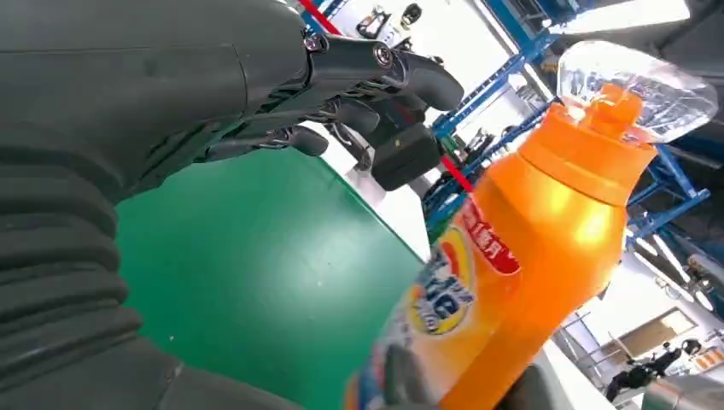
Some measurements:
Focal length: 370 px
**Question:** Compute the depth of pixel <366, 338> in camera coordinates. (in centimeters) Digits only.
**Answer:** 53.9

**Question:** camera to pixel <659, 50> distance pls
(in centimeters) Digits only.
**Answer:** 324.7

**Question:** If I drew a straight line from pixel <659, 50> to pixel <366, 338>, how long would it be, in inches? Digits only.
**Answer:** 161.2

